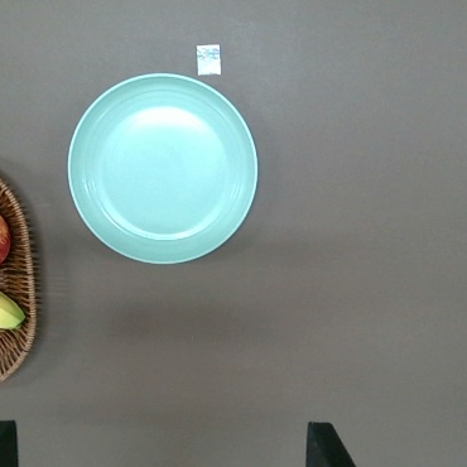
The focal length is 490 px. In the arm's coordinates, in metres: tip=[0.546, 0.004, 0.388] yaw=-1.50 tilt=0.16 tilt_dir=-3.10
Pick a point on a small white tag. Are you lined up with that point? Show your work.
Small white tag: pixel (210, 58)
Spot straight below the gripper: (186, 218)
Gap right in the image: about 0.029 m
Gap up in the image: about 0.166 m
Image right, in the arm's axes = (cos(yaw), sin(yaw)) = (cos(-1.50), sin(-1.50)) = (0.071, -0.997)
Image up, in the arm's axes = (-sin(yaw), cos(yaw)) = (0.997, 0.071)
Move = gap right * image right + gap up * image up = 0.029 * (0.071, -0.997) + 0.166 * (0.997, 0.071) = (0.168, -0.017) m
New position = tip + move = (0.546, 0.004) + (0.168, -0.017) = (0.714, -0.013) m
Distance to move = sqrt(0.168^2 + (-0.017)^2) = 0.169 m
Lined up (within 0.02 m)? 0.169 >= 0.02, so no
